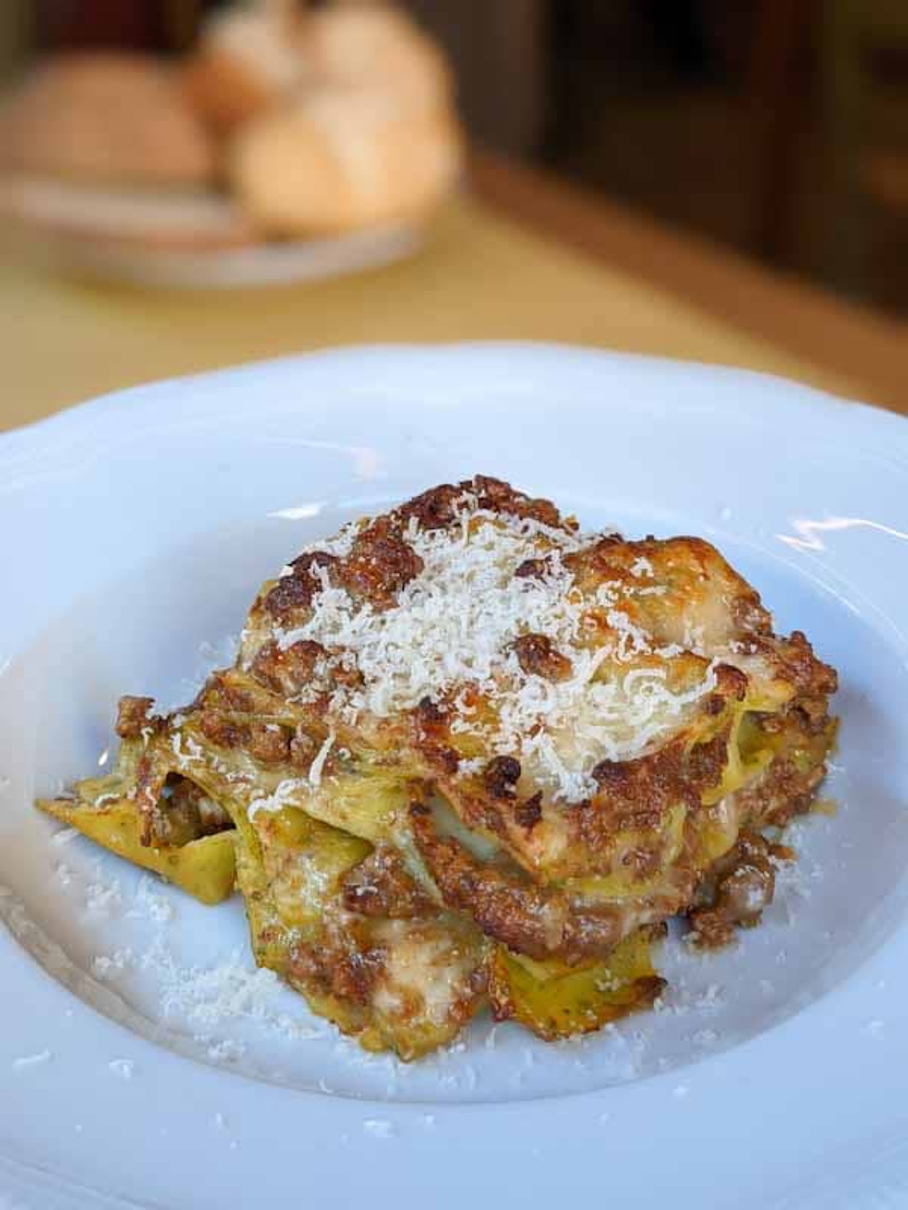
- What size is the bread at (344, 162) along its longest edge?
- 3.9 inches
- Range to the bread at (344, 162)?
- 36.2 inches
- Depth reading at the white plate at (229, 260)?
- 34.9 inches
